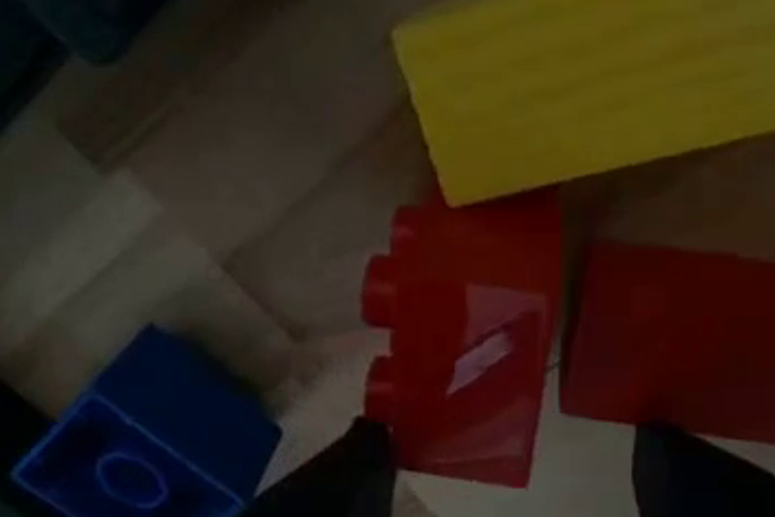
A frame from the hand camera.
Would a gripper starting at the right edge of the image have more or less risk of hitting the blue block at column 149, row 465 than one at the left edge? Less
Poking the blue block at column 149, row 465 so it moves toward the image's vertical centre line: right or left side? Left
